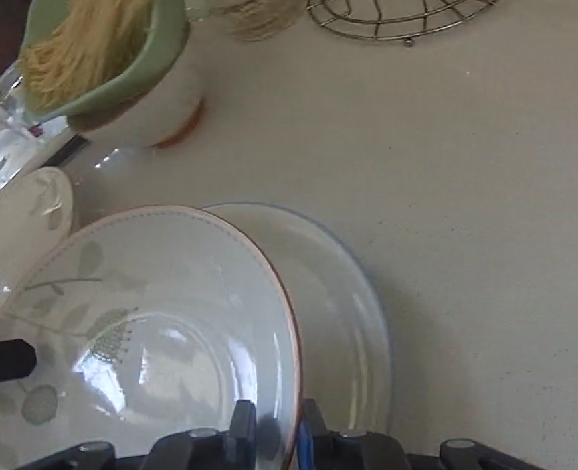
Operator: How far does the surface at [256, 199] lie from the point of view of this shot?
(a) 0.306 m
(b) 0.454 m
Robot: (a)
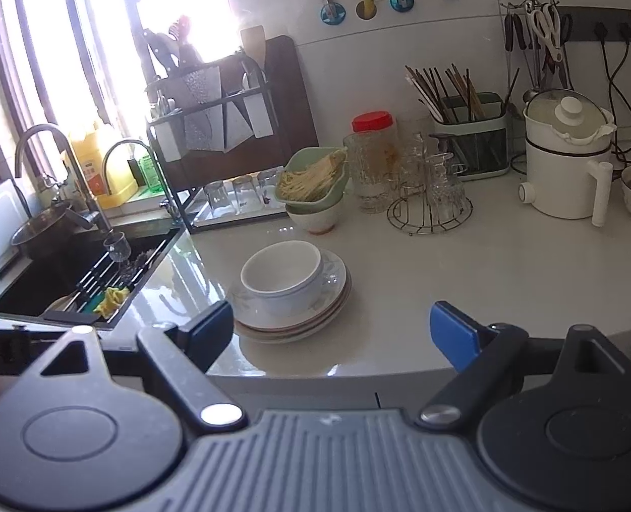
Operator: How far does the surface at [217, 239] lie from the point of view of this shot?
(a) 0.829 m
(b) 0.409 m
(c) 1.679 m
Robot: (a)
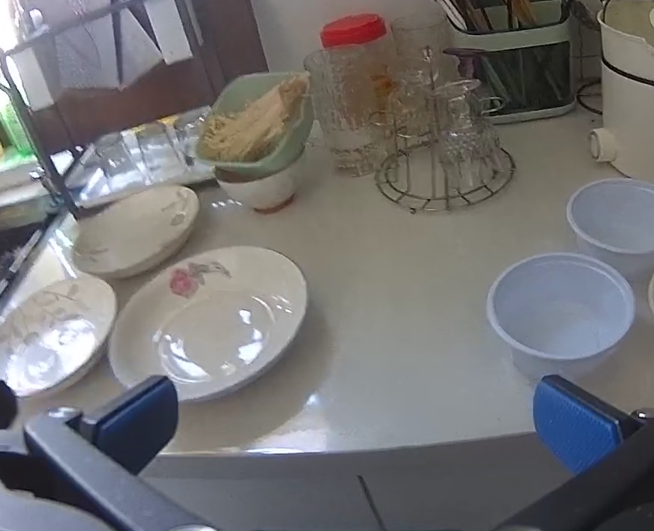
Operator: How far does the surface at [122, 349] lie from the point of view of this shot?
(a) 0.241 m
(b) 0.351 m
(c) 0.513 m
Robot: (c)
